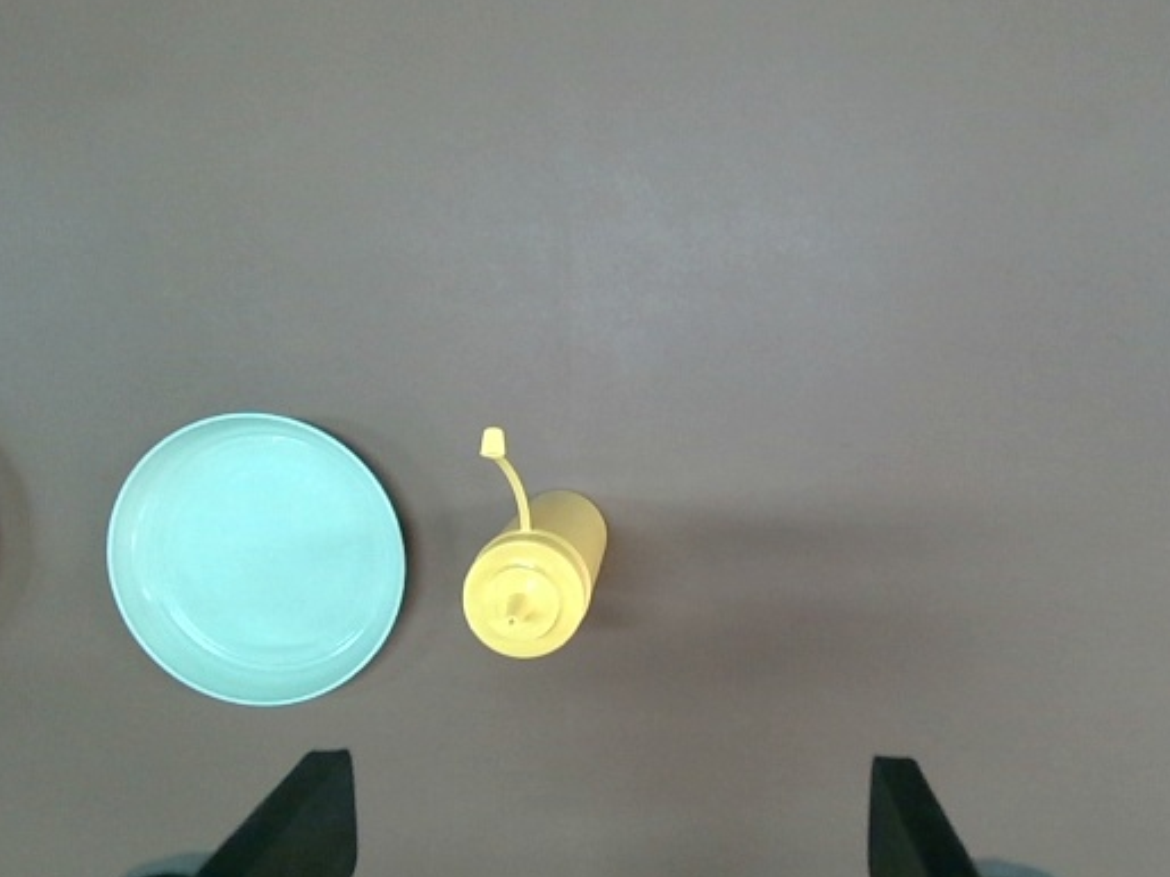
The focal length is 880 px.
[request] Hey, how wide's the mint-green plate at pixel column 255, row 544?
[reply] ~197 mm
[request] Estimate the real-world distance between the yellow squeeze bottle at pixel column 528, row 585 and the mint-green plate at pixel column 255, row 544.
[reply] ~267 mm
[request] Which has the lower depth value, the yellow squeeze bottle at pixel column 528, row 585 or the mint-green plate at pixel column 255, row 544?
[reply] the yellow squeeze bottle
